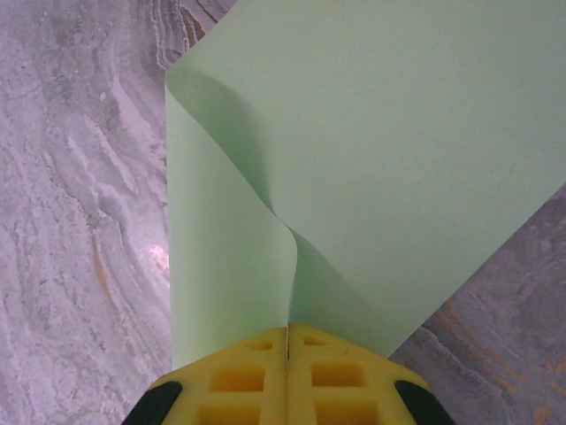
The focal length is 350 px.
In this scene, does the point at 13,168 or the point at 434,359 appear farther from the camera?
the point at 13,168

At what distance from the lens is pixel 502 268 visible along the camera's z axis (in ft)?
0.280

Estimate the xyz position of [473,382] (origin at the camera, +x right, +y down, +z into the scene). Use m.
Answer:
(0.048, 0.043, 0.086)

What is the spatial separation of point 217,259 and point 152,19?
3.20 inches

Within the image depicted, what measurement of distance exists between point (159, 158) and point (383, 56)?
0.073m

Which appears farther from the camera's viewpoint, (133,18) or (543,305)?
(133,18)

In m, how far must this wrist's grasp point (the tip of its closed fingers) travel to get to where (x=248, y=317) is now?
0.014

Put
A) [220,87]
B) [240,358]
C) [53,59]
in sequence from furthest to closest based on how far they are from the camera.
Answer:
1. [53,59]
2. [220,87]
3. [240,358]

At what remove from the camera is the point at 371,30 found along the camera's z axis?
9.0cm

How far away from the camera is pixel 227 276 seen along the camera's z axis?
0.101 meters

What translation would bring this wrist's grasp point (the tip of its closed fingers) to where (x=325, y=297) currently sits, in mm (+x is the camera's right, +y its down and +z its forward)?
(10, -12, 1)

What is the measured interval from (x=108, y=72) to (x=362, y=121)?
8.7 cm

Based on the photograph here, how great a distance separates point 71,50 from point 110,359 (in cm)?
10.7

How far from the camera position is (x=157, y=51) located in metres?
0.111

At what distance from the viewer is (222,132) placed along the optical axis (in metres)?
0.102

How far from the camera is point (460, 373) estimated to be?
8.7cm

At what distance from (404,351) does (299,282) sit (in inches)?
1.29

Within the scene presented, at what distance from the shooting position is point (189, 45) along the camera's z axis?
0.108 meters

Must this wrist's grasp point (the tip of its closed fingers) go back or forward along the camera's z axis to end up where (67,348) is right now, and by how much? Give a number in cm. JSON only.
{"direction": "forward", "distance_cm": 2.4}

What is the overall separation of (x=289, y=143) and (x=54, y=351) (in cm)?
10.8

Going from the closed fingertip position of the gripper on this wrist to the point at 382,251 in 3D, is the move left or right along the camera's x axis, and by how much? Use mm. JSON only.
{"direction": "right", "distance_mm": 25}

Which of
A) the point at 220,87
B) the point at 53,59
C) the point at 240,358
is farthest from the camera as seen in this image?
the point at 53,59

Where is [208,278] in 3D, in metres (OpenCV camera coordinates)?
(-0.023, 0.019, 0.103)

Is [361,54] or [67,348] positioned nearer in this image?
[361,54]

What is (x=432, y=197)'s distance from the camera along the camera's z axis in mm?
87

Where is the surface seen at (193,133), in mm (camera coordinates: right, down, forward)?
(-28, -24, 104)

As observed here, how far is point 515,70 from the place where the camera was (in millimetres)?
82
